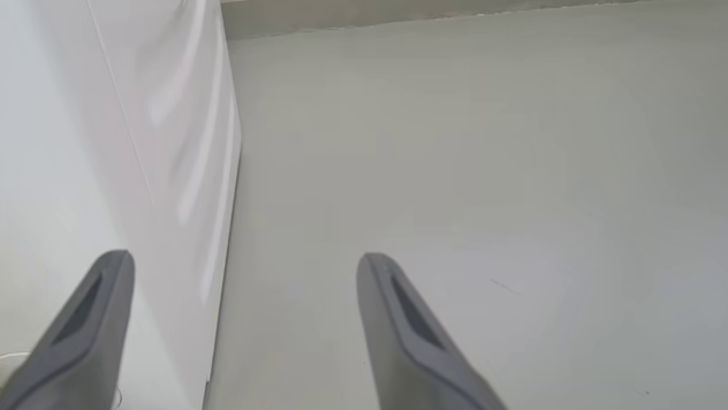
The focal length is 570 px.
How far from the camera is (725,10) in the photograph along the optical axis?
108.1cm

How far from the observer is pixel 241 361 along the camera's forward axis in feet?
1.75

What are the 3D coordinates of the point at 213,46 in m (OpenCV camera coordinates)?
(-0.168, -0.178, 0.615)

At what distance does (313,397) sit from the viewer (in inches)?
19.99

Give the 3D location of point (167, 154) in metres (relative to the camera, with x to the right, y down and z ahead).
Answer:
(-0.144, -0.037, 0.395)

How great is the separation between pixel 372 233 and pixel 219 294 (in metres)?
0.20

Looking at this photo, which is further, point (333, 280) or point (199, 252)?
point (333, 280)

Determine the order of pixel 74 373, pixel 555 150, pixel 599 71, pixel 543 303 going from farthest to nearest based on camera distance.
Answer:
pixel 599 71, pixel 555 150, pixel 543 303, pixel 74 373

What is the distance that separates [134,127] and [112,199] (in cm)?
6.0

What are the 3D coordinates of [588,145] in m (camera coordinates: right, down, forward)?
(0.272, -0.074, 0.799)

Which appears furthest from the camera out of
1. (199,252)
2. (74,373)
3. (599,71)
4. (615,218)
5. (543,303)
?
(599,71)

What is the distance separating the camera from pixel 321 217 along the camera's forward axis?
2.276 ft

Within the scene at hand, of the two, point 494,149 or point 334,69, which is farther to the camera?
point 334,69

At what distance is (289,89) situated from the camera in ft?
3.01

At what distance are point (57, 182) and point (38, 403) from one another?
244 millimetres

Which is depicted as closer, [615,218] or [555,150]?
[615,218]

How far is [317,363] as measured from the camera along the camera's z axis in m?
0.54

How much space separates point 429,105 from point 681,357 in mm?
464

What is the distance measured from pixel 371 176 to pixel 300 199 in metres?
0.10

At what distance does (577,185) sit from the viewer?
2.423 feet

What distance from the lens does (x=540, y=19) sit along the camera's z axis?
1.08 metres

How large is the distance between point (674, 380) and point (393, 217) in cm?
30.6

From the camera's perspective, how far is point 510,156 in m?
0.78
